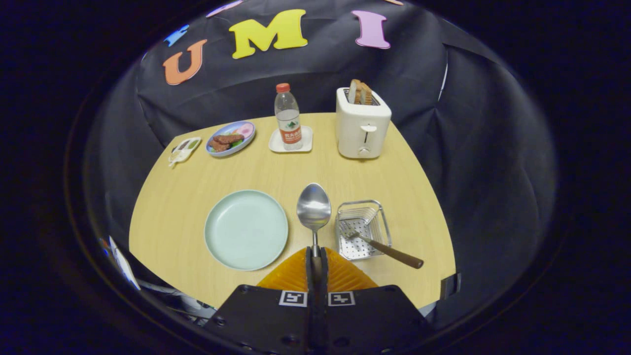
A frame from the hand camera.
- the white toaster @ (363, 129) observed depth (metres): 0.328
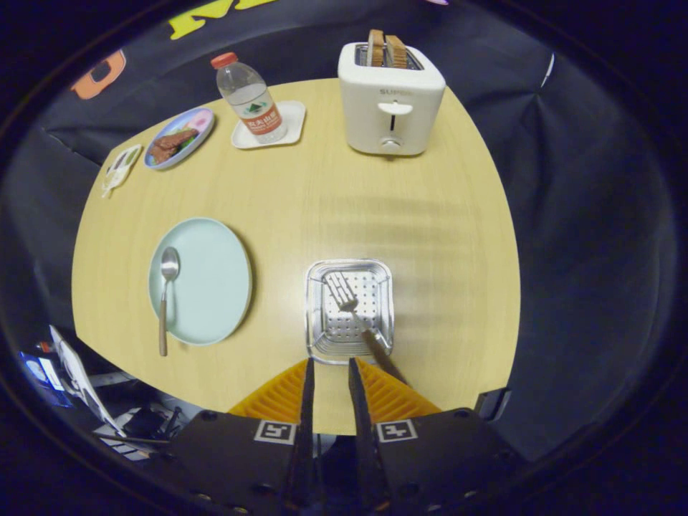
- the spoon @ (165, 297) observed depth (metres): 0.280
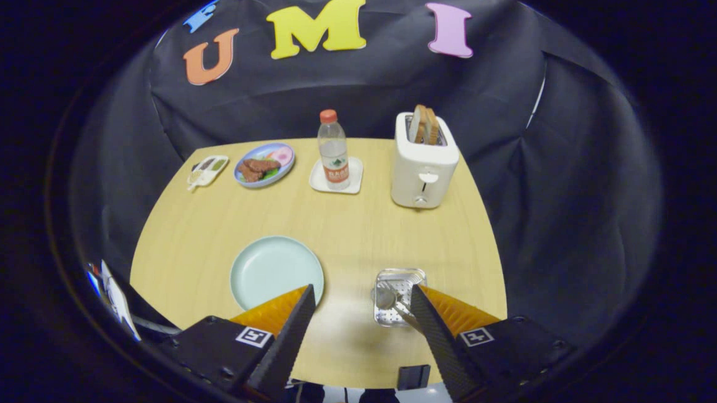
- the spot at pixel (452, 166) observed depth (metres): 0.329
